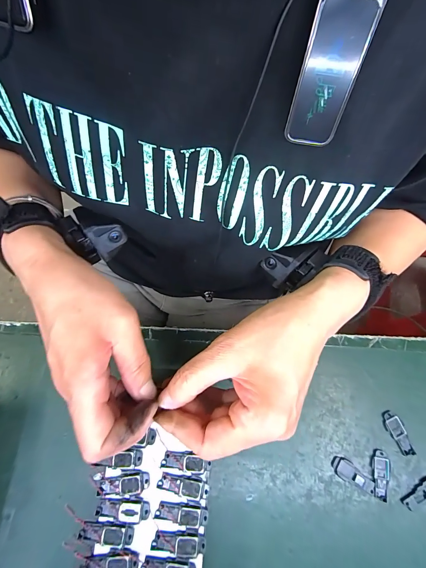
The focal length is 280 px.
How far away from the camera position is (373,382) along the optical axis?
0.928 feet

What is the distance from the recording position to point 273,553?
24.0cm

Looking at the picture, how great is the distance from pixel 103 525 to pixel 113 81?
300mm

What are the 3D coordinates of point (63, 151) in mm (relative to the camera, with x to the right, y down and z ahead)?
(-103, -91, 193)

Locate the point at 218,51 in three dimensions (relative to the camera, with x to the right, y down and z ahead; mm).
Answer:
(3, -111, 134)

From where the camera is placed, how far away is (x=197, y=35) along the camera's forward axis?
0.130m

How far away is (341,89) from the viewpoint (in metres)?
0.138

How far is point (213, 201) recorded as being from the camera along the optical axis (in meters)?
0.212

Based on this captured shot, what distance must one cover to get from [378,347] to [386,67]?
0.243 metres

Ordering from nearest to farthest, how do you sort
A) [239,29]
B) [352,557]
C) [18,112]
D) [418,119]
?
1. [239,29]
2. [418,119]
3. [18,112]
4. [352,557]

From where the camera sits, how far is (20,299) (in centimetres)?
100.6

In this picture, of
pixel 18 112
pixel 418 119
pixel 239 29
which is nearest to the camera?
pixel 239 29

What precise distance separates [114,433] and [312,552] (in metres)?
0.215

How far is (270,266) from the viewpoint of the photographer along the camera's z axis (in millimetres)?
245

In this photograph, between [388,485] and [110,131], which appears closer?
[110,131]

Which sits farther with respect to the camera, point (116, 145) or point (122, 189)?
point (122, 189)

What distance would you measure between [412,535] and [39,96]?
441mm

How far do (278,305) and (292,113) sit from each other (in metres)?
0.112

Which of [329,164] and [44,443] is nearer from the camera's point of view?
[329,164]

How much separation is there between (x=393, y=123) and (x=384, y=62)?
0.116ft

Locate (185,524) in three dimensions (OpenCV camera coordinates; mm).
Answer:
(-21, 181, 211)

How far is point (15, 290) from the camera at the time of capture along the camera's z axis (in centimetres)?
103.3

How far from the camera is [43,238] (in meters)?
0.196
